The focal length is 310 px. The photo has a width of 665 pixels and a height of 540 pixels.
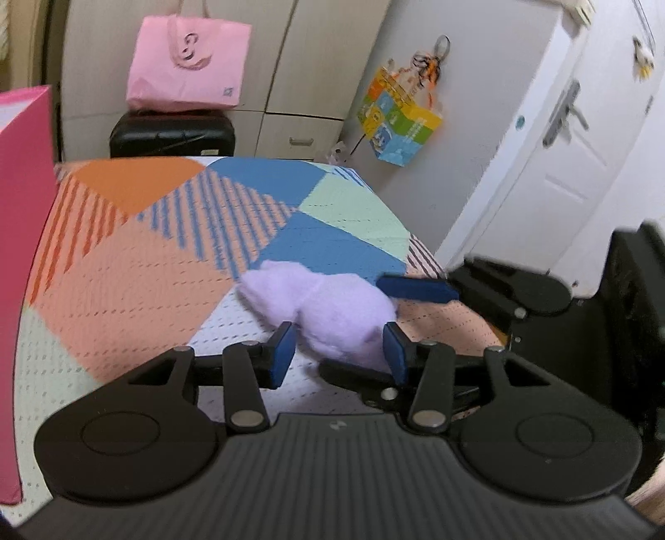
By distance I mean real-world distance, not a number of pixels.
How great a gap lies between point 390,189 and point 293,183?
2.247 feet

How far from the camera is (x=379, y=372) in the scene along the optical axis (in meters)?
0.15

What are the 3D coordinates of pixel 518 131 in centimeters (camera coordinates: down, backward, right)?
(-30.6, -61.6, 44.7)

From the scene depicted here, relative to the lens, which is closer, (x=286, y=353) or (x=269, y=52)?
(x=286, y=353)

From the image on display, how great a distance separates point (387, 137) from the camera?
0.81 m

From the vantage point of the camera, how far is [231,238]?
25.3cm

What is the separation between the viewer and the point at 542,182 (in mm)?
785

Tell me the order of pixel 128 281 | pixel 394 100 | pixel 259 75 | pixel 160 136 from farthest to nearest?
1. pixel 259 75
2. pixel 394 100
3. pixel 160 136
4. pixel 128 281

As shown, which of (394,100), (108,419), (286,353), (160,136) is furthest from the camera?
(394,100)

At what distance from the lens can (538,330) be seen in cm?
14.0

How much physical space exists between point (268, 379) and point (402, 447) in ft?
0.20

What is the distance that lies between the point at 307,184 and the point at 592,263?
4.943ft

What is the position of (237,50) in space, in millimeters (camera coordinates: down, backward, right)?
(-556, -673, -266)

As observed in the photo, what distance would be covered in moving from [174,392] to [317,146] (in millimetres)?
1221

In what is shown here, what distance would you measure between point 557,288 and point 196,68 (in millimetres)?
861

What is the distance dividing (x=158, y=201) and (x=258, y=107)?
0.83 meters

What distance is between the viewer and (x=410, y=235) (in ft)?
1.17

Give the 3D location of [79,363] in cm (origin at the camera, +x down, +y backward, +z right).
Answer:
(6.3, -12.8, -15.2)

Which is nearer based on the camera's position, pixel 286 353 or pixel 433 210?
pixel 286 353

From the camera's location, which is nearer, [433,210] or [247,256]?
[247,256]

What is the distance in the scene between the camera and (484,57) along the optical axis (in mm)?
617

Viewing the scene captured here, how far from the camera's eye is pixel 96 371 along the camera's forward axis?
0.13 m

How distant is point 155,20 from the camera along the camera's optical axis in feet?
1.72
